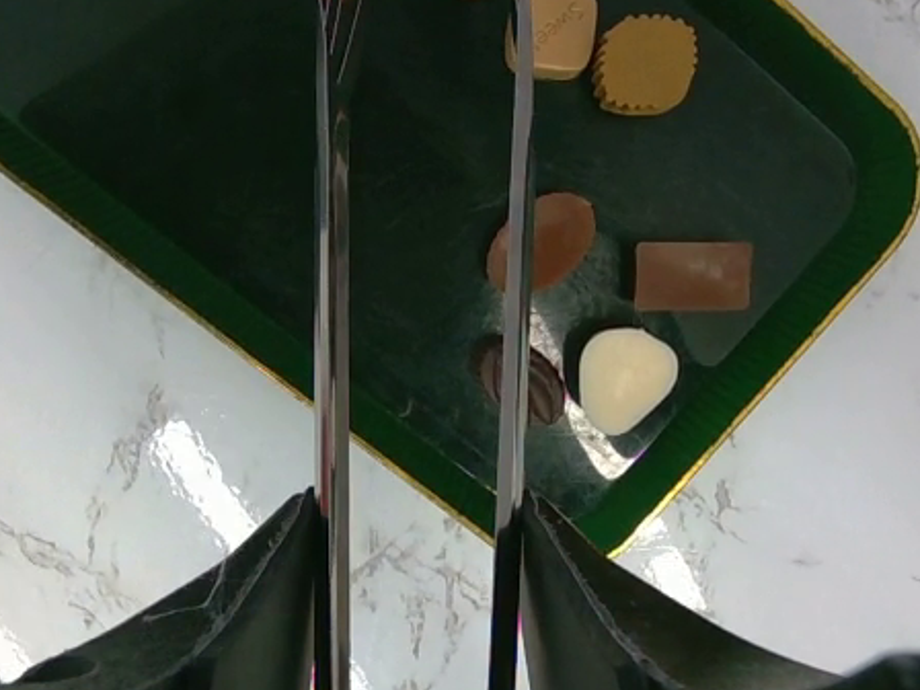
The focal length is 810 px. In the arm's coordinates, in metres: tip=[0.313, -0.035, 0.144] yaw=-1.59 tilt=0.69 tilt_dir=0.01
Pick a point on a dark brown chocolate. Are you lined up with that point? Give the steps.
Dark brown chocolate: at (487, 358)
Where the gripper would land if it went straight down: (429, 397)
Gap right in the image ≈ 0.020 m
Gap up in the image ≈ 0.013 m
Image right, in the arm's axes = (cos(yaw), sin(yaw)) = (cos(-1.59), sin(-1.59)) = (-0.019, -1.000)
Image up, in the arm's axes = (-sin(yaw), cos(yaw)) = (1.000, -0.019)
Move = gap right × image right + gap up × image up = 0.020 × (-0.019, -1.000) + 0.013 × (1.000, -0.019) = (0.013, -0.020) m
Goal = tip + move = (0.313, -0.035) + (0.013, -0.020) = (0.326, -0.055) m
Length of the move = √(0.013² + (-0.020)²) = 0.024 m
Lined up (within 0.02 m)? 0.024 ≥ 0.02, so no
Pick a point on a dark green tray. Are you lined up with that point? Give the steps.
Dark green tray: at (118, 52)
Where the gripper would land if it went straight down: (429, 397)
Gap right in the image ≈ -0.098 m
Gap up in the image ≈ 0.112 m
Image right, in the arm's axes = (cos(yaw), sin(yaw)) = (cos(-1.59), sin(-1.59)) = (-0.019, -1.000)
Image up, in the arm's axes = (-sin(yaw), cos(yaw)) = (1.000, -0.019)
Move = gap right × image right + gap up × image up = -0.098 × (-0.019, -1.000) + 0.112 × (1.000, -0.019) = (0.114, 0.096) m
Goal = tip + move = (0.313, -0.035) + (0.114, 0.096) = (0.427, 0.061) m
Length of the move = √(0.114² + 0.096²) = 0.149 m
Lined up (within 0.02 m)? 0.149 ≥ 0.02, so no
